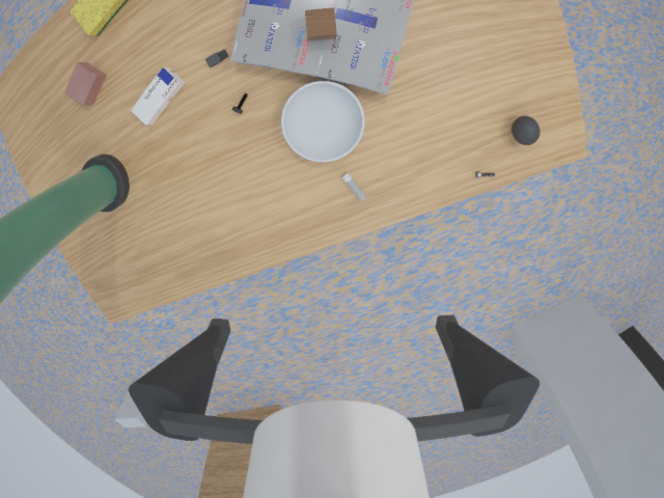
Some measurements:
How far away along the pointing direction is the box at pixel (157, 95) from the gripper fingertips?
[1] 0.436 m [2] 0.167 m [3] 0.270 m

[3]

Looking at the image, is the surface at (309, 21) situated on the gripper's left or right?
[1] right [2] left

[2]

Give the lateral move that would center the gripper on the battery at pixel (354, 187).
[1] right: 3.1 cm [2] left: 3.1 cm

[1]

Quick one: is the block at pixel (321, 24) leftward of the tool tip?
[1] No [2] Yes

[2]

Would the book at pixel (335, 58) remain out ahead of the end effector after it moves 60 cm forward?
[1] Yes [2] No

[2]

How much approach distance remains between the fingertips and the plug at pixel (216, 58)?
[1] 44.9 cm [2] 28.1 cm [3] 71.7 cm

[2]

